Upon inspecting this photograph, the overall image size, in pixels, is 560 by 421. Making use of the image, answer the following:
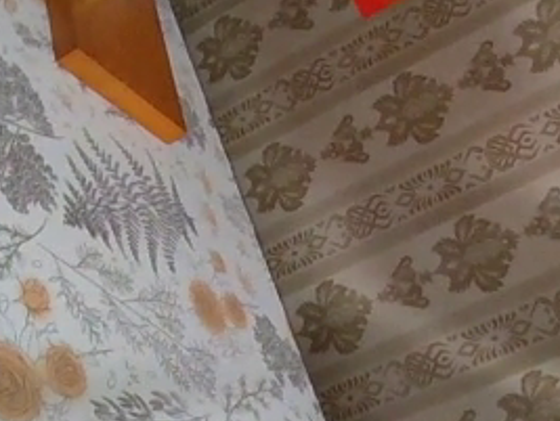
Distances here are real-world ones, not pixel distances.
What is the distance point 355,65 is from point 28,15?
32.0cm

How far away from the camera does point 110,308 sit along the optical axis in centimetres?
44.7

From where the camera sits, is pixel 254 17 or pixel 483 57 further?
pixel 254 17

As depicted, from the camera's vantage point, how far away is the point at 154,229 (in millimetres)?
539

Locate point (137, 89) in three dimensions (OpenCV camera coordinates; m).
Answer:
(-0.097, -0.082, 0.577)

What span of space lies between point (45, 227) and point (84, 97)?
13.7cm

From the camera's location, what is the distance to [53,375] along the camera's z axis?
37.9cm

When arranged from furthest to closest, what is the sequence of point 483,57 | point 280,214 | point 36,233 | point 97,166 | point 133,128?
point 280,214, point 483,57, point 133,128, point 97,166, point 36,233

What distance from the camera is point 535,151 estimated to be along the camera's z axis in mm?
676

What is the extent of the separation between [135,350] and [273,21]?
1.427 ft

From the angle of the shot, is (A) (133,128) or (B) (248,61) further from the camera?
(B) (248,61)

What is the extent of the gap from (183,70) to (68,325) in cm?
36.2

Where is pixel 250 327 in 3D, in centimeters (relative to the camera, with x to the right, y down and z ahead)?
(-2.2, 8.8, 60.4)

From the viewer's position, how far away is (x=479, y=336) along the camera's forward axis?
0.67 metres

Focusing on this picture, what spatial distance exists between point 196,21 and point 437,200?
1.006ft

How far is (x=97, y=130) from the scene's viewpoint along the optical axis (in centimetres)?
53.4

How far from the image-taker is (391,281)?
0.70 meters

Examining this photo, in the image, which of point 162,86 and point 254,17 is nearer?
point 162,86

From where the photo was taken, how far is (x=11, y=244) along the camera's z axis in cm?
40.0

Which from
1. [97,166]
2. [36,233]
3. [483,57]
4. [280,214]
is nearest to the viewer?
[36,233]

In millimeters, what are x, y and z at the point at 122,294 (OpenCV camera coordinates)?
(-89, 48, 466)

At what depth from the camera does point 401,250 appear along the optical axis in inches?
27.78

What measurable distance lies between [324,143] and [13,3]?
1.042ft
